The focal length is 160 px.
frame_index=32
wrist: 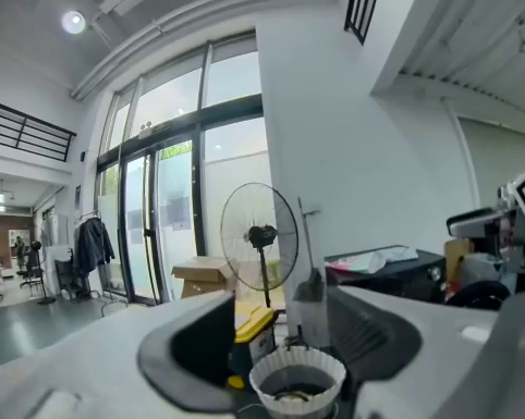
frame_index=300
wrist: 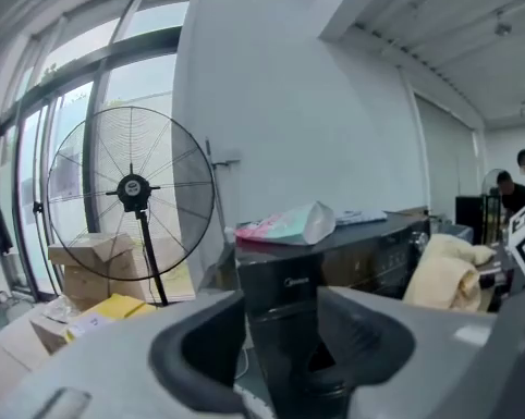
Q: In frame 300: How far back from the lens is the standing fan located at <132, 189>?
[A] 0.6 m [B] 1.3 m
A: A
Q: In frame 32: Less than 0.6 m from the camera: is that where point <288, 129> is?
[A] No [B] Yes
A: A
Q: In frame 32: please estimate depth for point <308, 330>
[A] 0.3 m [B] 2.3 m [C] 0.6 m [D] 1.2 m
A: D
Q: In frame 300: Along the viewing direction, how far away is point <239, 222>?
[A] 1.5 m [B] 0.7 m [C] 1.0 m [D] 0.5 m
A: C
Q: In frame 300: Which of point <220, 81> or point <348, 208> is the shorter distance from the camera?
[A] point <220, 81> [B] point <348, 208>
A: A
